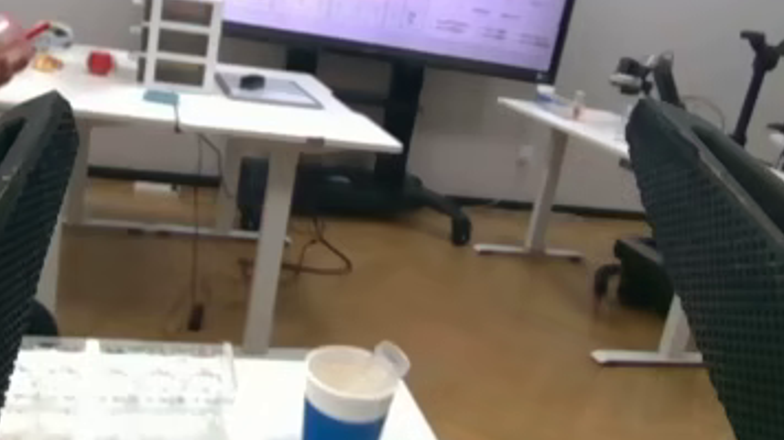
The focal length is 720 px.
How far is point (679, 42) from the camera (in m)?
3.734
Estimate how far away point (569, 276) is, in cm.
308.6
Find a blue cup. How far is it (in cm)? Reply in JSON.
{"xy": [355, 377], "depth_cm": 59.5}
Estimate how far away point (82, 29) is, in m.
3.226
